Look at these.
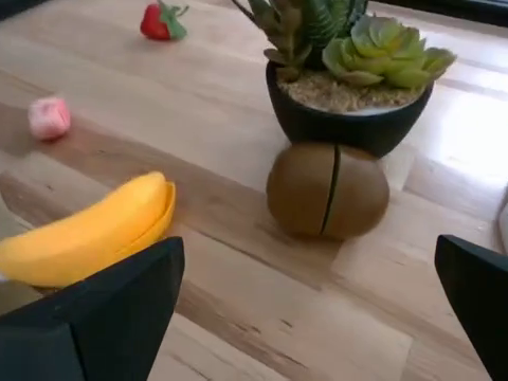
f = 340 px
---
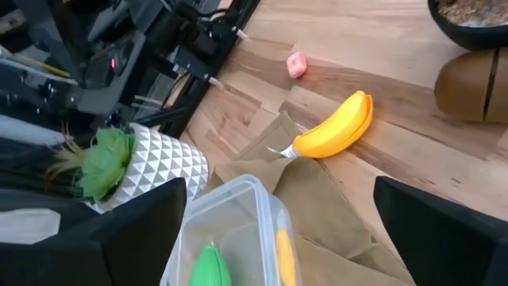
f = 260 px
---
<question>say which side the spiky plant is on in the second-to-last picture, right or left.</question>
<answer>Right</answer>
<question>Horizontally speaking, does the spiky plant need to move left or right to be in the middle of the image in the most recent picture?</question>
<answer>Right</answer>
